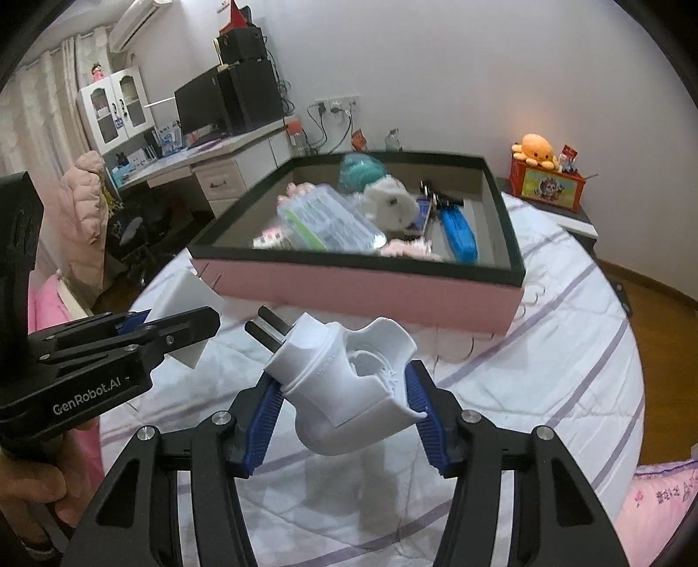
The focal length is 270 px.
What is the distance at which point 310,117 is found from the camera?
3.936ft

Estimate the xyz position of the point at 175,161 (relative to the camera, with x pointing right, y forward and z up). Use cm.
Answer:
(-92.5, 112.1, 75.5)

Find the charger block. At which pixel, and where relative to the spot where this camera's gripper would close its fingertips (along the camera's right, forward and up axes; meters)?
[187, 301], offset (-0.095, 0.013, 0.035)

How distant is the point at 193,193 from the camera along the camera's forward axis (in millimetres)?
2048

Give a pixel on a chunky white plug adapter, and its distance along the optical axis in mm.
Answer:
(349, 384), 86 mm

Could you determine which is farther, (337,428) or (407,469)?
(407,469)

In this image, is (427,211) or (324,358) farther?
(427,211)

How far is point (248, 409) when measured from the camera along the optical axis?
80mm

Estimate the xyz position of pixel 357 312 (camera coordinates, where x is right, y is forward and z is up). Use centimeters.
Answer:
(1.1, 20.4, -1.0)

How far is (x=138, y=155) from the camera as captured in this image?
1.590 m

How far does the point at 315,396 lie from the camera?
87 mm

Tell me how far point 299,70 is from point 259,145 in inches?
19.98

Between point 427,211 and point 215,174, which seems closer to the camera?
point 427,211

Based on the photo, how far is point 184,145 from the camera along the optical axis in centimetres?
158.1

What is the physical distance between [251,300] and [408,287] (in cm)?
14.6

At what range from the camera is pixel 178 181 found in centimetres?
198.6

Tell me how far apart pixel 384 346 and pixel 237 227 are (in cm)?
24.1

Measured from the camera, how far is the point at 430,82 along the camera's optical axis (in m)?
0.863

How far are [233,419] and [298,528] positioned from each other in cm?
9.7
